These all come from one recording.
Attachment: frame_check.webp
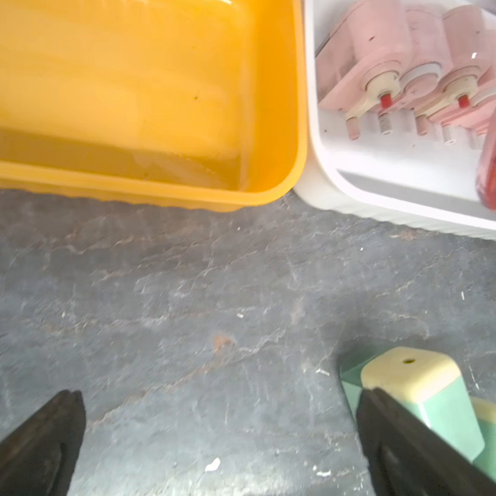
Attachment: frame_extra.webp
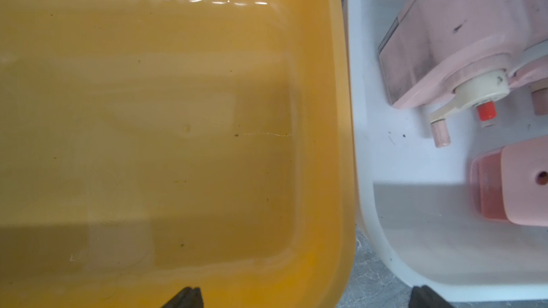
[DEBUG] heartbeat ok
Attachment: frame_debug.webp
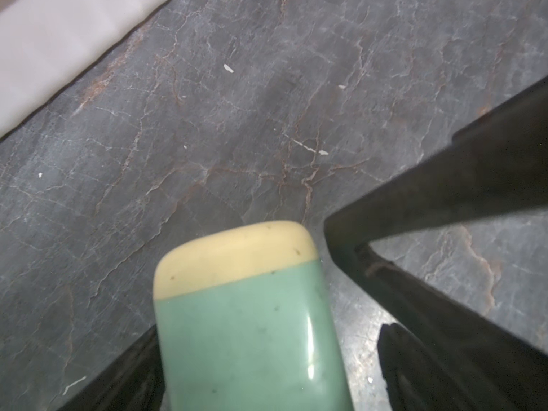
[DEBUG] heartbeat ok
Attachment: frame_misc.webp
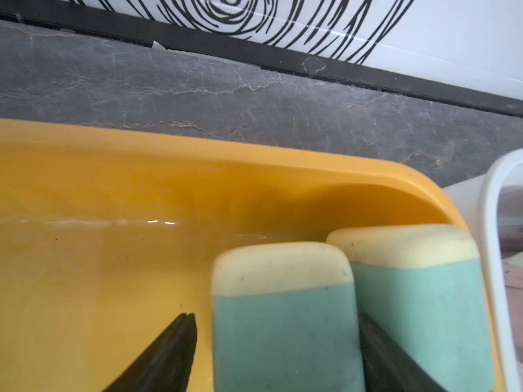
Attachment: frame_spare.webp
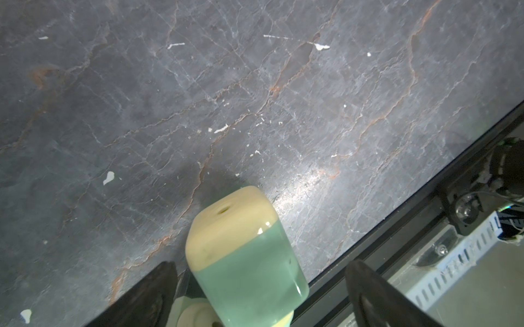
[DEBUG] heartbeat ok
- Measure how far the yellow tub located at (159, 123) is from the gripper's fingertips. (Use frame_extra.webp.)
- 0.164 m
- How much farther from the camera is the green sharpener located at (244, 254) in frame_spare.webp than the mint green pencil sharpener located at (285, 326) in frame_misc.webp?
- 0.024 m
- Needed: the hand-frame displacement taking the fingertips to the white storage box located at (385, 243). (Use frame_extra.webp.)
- right 0.041 m, up 0.005 m, forward 0.023 m
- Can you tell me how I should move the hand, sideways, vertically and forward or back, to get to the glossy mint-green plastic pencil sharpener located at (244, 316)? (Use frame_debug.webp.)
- left 0.008 m, up 0.029 m, back 0.016 m
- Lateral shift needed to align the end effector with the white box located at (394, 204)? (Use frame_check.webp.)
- right 0.140 m
